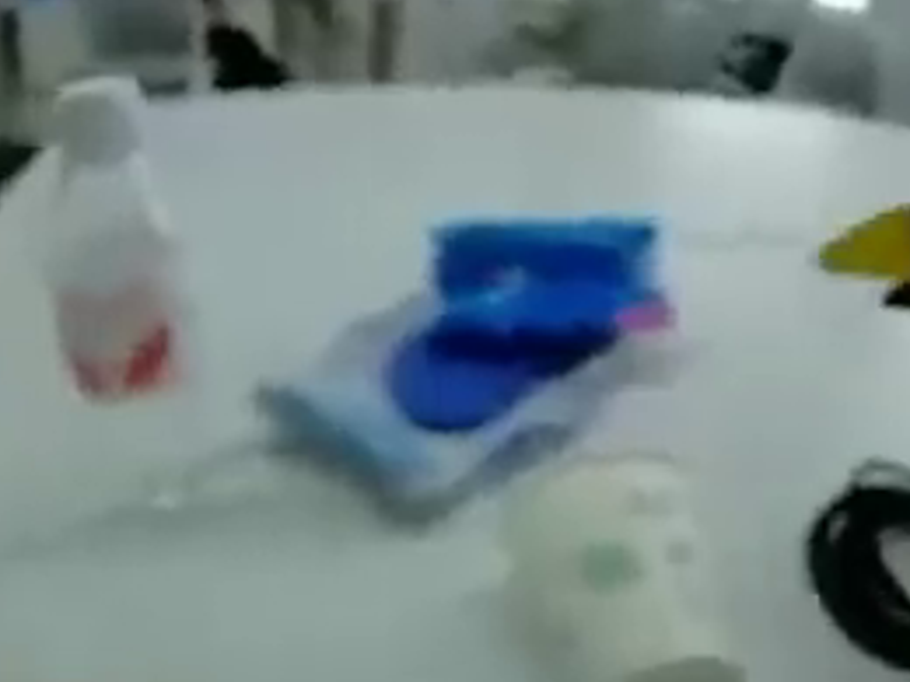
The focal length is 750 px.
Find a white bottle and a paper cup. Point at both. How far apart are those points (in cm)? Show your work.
White bottle: pixel (113, 260), depth: about 22.9 cm
Paper cup: pixel (603, 540), depth: about 23.0 cm
Gap across the image: about 19.1 cm
Depth gap = 23.0 - 22.9 = 0.1 cm
Total distance = sqrt(gap across the image^2 + depth gap^2) = sqrt(19.1^2 + 0.1^2) = 19.1 cm
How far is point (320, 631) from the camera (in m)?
0.255
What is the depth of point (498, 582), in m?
0.283
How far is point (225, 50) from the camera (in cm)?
218.0
